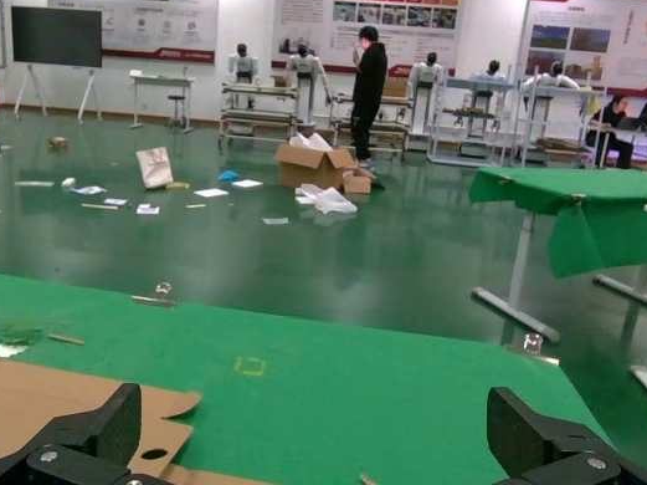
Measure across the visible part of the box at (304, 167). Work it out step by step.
Actual size ≈ 57.5 cm
Edge pixels: (279, 165), (343, 170)
Size in the image = sqrt((343 - 279)^2 + (170 - 165)^2) = 64 px
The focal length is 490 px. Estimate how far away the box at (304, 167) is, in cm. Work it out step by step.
Distance from the camera = focal length * actual size / size in the image = 490 * 57.5 / 64 = 440.2 cm
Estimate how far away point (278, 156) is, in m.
4.337
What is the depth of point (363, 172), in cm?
441.0
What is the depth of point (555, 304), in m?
2.559
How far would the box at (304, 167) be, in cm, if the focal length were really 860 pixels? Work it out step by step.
Distance from the camera = focal length * actual size / size in the image = 860 * 57.5 / 64 = 772.7 cm
